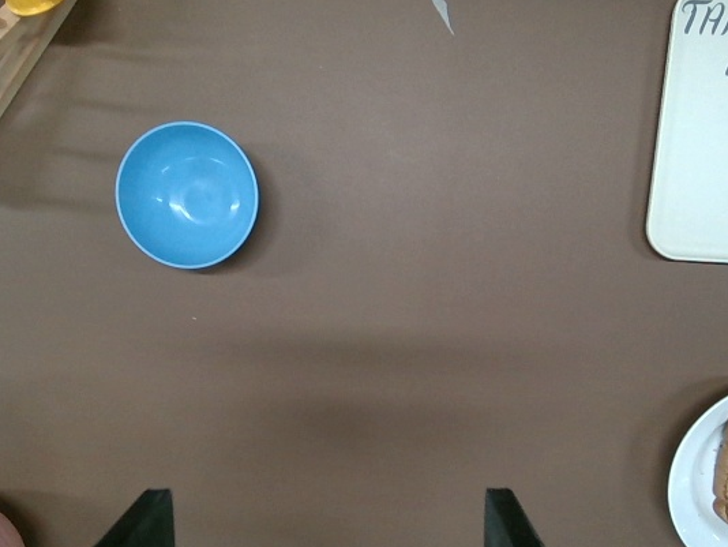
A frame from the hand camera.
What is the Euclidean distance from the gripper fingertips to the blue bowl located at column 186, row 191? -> I'd put it at 43.3 cm.
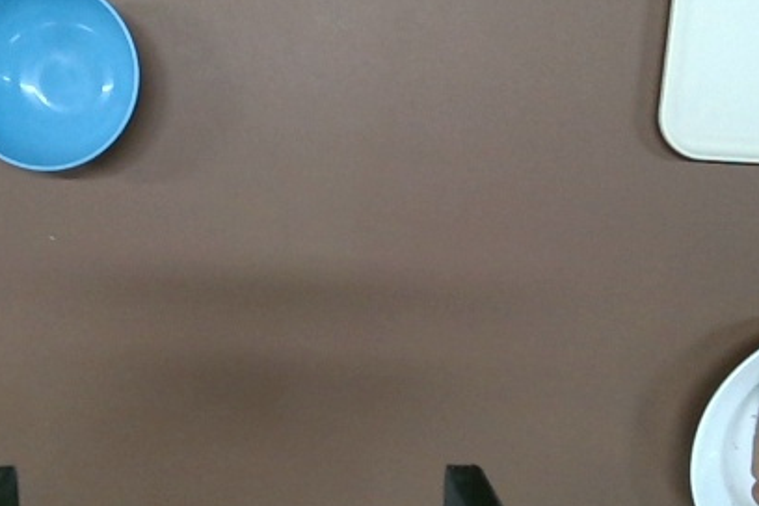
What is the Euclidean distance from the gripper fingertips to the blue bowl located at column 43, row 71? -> I'd put it at 44.0 cm.
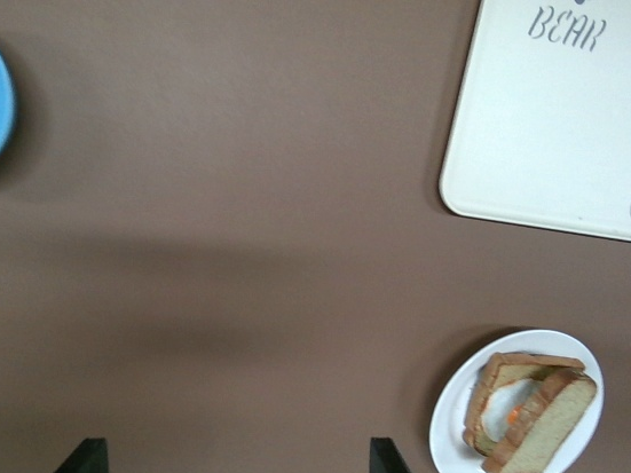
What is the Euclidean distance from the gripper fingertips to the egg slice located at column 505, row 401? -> I'd put it at 43.6 cm.
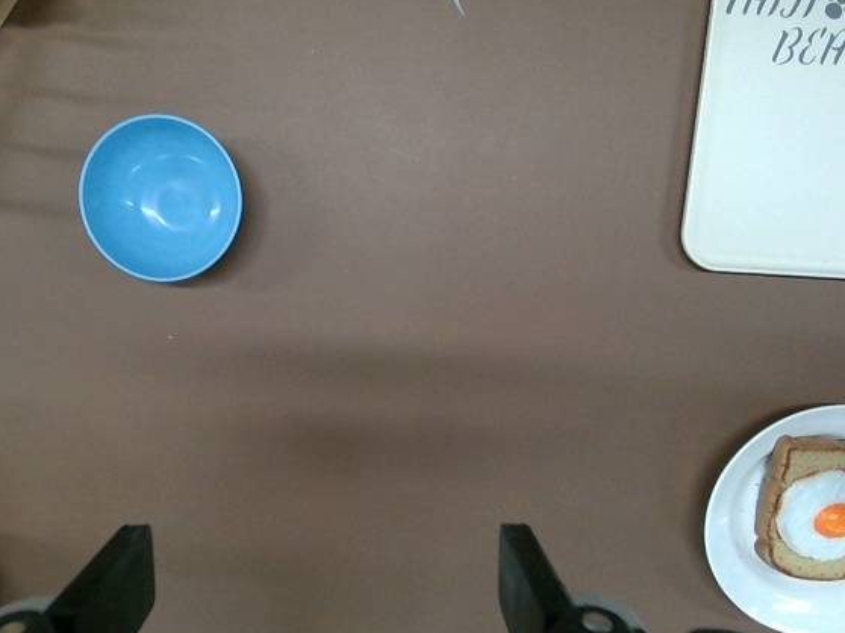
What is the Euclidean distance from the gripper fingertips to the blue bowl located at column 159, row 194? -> I'd put it at 42.3 cm.
